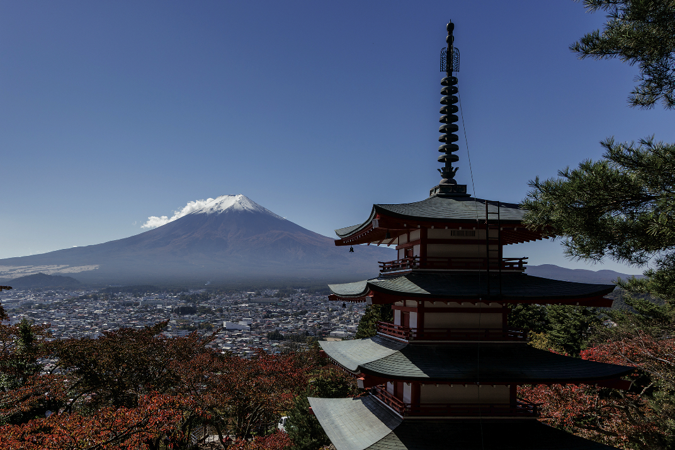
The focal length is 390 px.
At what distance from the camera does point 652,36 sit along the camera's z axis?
6.07 m

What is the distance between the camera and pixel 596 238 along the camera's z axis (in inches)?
250

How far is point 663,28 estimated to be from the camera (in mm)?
6070

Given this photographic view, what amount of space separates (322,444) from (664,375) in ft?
44.2

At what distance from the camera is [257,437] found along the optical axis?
1970 centimetres

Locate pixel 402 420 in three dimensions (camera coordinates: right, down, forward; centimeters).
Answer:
(154, 463, 925)

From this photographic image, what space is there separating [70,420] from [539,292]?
44.7 ft

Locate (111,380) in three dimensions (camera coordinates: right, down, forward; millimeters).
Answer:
(-10955, 7532, 18938)

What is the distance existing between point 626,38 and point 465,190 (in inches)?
216

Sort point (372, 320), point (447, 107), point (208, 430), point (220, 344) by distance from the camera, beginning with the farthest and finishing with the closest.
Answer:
point (220, 344), point (372, 320), point (208, 430), point (447, 107)

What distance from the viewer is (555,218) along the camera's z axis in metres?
6.52

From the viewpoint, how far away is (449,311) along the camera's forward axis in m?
9.68

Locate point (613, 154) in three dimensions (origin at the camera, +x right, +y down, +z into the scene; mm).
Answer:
(4187, -1065, 5918)

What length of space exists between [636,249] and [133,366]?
20.7 metres

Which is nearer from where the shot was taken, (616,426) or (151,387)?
(616,426)

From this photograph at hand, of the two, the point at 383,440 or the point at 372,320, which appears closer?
the point at 383,440

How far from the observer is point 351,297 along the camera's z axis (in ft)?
34.7

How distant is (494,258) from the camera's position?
9797 millimetres

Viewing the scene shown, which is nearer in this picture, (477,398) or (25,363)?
(477,398)

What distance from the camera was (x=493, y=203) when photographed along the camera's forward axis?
10000 mm

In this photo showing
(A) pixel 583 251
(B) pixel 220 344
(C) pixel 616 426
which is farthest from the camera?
(B) pixel 220 344

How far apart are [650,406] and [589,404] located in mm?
2482

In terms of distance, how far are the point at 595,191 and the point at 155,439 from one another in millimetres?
15902
